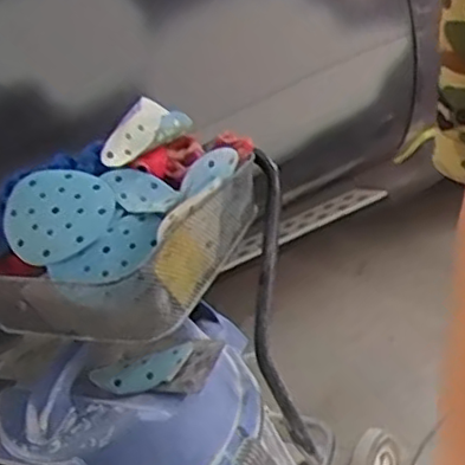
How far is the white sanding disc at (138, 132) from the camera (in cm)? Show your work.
Opposite edges: (158, 103), (109, 167)
True size ≈ 11.3 cm
Size in pixels = sqrt((158 - 109)^2 + (167 - 103)^2) = 81 px
Focal length ≈ 750 px
Depth = focal length * true size / size in pixels = 750 * 11.3 / 81 = 104.6 cm
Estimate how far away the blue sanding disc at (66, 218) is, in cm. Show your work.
Opposite edges: (2, 218), (112, 218)
True size ≈ 14.3 cm
Size in pixels = 112 - 2 = 110 px
Depth = focal length * true size / size in pixels = 750 * 14.3 / 110 = 97.5 cm
